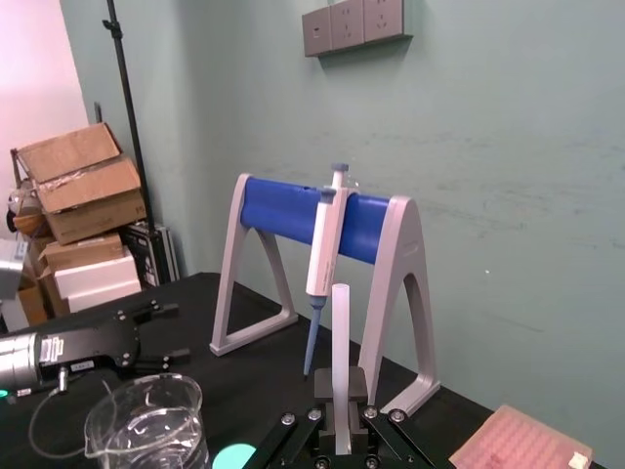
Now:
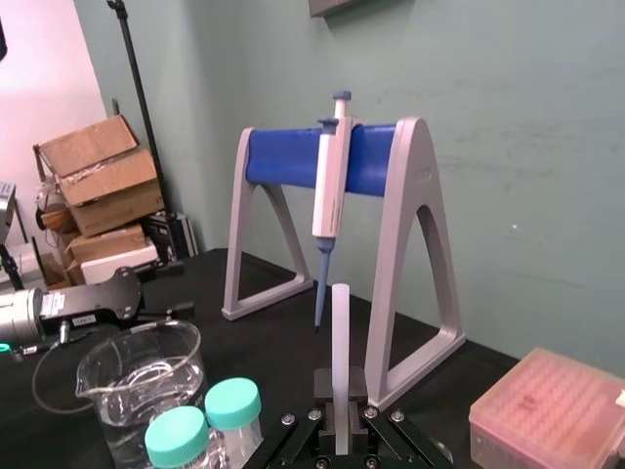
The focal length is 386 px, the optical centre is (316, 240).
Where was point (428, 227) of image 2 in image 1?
[412, 289]
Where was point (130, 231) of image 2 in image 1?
[108, 240]
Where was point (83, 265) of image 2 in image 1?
[57, 273]
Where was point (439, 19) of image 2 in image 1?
[427, 75]
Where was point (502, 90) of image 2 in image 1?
[481, 147]
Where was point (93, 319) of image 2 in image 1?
[91, 365]
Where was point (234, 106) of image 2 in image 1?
[223, 127]
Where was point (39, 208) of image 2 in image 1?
[11, 210]
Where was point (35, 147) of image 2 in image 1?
[13, 151]
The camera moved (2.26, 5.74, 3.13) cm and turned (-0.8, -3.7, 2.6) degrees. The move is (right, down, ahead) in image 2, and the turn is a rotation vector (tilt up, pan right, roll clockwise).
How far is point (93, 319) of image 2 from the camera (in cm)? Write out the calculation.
Same point in image 1: (91, 365)
Lens distortion: small
Without the rotation = (91, 365) rotated by (0.8, 3.7, -2.6) degrees = (130, 364)
Disparity in y = 364 - 319 = 45 px
Pixels from centre = 364 - 240 = 124 px
Depth = (focal length · move down - pixels from centre · move ahead) / disparity = (386 · 5.74 - 124 · 3.13) / 45 = (2215.64 - 388.12) / 45 = 1827.52 / 45 = 40.6 cm
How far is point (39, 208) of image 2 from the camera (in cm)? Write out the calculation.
Same point in image 1: (11, 210)
Lens distortion: small
Without the rotation = (11, 210) rotated by (0.8, 3.7, -2.6) degrees = (48, 219)
Disparity in y = 219 - 208 = 11 px
Pixels from centre = 219 - 240 = -21 px
Depth = (focal length · move down - pixels from centre · move ahead) / disparity = (386 · 5.74 - (-21) · 3.13) / 11 = (2215.64 - (-65.73)) / 11 = 2281.37 / 11 = 207.4 cm
